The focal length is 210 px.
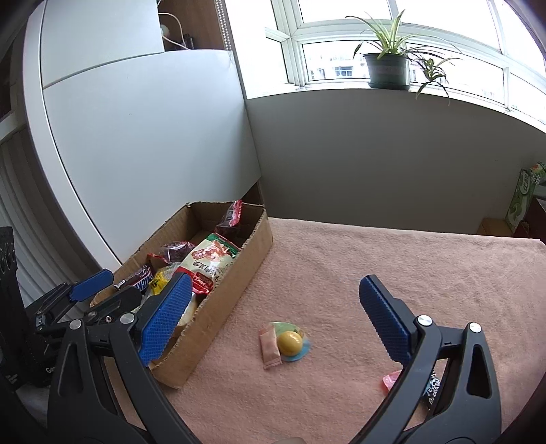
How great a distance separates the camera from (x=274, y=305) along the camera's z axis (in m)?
0.232

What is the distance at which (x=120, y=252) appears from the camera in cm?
32.8

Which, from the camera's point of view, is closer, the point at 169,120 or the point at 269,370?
the point at 269,370

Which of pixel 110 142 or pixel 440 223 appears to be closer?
pixel 110 142

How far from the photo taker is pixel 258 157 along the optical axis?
788mm

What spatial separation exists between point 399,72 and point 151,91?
2.184ft

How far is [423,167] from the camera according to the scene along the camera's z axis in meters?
0.553

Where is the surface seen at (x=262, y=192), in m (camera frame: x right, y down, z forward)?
(-0.047, -0.099, 0.879)

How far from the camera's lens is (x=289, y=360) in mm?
172

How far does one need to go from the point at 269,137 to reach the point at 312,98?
0.694ft

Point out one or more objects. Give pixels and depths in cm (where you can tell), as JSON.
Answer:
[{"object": "yellow jelly cup", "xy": [289, 342], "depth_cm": 17.6}, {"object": "peach towel-like cloth", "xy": [376, 270]}, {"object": "potted spider plant", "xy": [387, 67], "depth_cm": 43.3}, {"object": "wide bay window", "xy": [455, 22]}]

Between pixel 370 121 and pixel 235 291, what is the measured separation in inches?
23.79

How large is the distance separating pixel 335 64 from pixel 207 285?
4.669ft

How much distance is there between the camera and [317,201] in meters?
0.799

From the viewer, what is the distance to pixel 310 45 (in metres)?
1.019

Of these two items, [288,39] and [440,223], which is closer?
[440,223]

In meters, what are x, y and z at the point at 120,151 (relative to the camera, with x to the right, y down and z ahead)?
(-0.291, -0.122, 0.310)

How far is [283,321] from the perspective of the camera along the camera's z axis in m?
0.212
